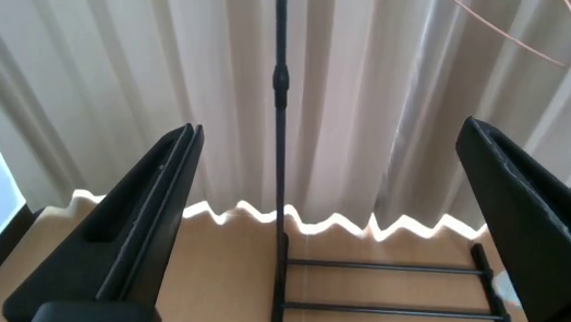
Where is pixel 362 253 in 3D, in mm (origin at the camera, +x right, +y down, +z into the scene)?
(298, 357, 1373)

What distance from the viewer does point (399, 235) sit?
1.435 meters

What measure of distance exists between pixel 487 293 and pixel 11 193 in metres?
1.777

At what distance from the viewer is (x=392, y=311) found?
1.196 meters

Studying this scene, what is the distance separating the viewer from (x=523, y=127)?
104.7 centimetres

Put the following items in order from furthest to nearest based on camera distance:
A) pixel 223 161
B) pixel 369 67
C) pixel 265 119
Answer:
pixel 223 161 > pixel 265 119 > pixel 369 67

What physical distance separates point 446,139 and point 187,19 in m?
0.848

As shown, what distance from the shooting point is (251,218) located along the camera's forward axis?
150.0 centimetres

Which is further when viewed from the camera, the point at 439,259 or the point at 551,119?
the point at 439,259

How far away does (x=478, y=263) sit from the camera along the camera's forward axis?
131.9cm

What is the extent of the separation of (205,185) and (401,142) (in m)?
0.727

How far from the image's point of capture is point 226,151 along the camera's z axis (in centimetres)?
126.2

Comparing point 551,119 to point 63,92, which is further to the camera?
point 63,92

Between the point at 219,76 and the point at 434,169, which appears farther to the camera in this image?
the point at 434,169

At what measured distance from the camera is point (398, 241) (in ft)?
4.637

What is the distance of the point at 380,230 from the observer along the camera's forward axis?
56.70 inches

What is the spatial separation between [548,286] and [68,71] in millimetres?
1257

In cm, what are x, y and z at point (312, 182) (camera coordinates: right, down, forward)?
(9.6, 7.6, 126.2)

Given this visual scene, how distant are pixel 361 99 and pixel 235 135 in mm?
439

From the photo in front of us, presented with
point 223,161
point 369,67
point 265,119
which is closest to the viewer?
point 369,67

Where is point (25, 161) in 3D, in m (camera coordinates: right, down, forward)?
(-0.931, -0.001, 1.320)

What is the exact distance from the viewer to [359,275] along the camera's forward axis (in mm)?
1305

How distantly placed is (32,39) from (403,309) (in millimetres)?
1414
